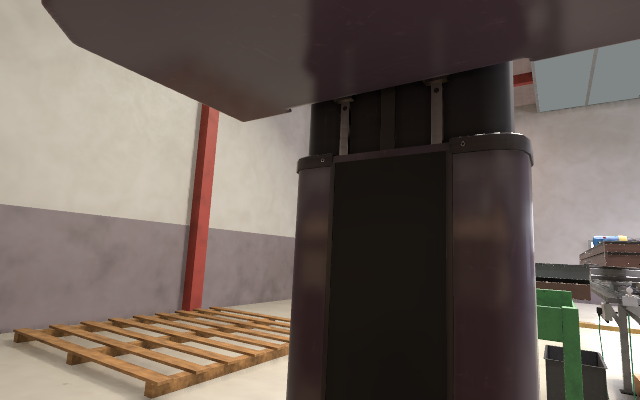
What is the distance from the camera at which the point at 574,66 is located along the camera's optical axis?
23.896 ft

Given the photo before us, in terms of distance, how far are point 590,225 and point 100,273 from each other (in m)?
9.86

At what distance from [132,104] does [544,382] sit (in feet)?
15.44

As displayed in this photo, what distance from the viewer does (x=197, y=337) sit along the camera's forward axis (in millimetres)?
2977

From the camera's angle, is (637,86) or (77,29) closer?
(77,29)

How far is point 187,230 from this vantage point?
480.0cm

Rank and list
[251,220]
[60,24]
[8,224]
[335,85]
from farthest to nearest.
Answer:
[251,220], [8,224], [335,85], [60,24]

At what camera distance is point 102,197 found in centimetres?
391.9

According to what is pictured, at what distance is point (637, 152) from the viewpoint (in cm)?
837.4

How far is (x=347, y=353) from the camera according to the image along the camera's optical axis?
37.2 centimetres

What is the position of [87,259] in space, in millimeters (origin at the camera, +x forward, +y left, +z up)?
(3763, 2371, -607)

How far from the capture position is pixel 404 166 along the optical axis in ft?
1.21

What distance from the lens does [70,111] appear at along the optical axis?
369.1 cm

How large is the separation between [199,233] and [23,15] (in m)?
2.79

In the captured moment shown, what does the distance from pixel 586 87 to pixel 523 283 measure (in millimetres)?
9973

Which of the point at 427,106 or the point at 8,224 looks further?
the point at 8,224

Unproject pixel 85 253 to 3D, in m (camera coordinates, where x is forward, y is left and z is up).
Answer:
(3.749, 2.383, -0.544)

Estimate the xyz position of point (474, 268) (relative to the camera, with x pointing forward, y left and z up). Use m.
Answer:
(0.321, -0.134, -0.060)

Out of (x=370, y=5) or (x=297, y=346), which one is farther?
(x=297, y=346)

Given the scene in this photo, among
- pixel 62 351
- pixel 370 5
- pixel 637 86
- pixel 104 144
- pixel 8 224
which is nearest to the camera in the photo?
pixel 370 5

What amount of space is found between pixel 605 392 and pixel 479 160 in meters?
2.20

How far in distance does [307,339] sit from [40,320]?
4.06 m

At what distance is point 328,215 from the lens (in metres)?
0.41
